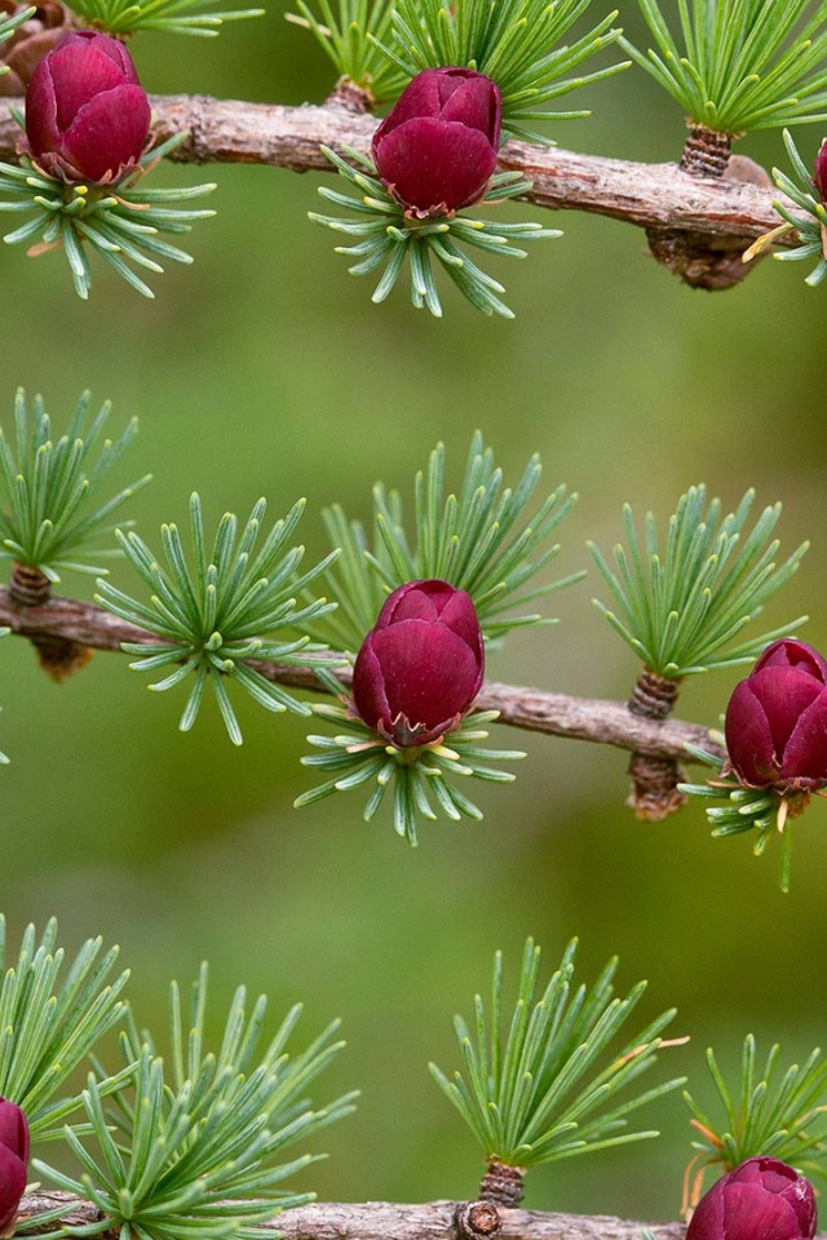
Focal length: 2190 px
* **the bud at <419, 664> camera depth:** 6.3 inches.
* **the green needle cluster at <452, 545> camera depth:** 7.1 inches.
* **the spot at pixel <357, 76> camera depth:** 7.0 inches.
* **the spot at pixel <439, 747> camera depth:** 6.5 inches.
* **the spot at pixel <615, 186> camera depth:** 6.7 inches.
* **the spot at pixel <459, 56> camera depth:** 6.5 inches.
